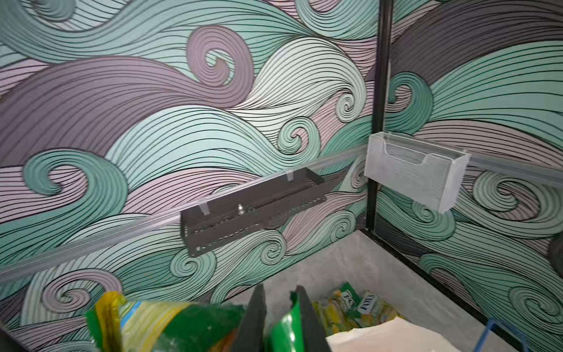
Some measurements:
From where this photo was taken, how far away is the point at (174,288), in mm? Leave out the unit.
662

how far is it the point at (326,277) to the point at (174,288)
Measure in mm. Leave out the unit.
536

Depth to the point at (469,74), please. Measure in mm. Leave out the unit.
484

What is the Euclidean distance between the point at (97,218) and the point at (48,331), in mm? Leave out the unit.
349

Where along the depth axis is the point at (148,223), counting from the camera, in mm? Leave out the unit.
540

Which is more close to camera, the point at (458,45) or the point at (326,277)?
point at (458,45)

Quick check: how far is the point at (458,45) from the point at (148,223), in mm? Leave out the unit.
906

Could you estimate how far the point at (97,218) is from the camera, in mm? Leave out the unit.
498

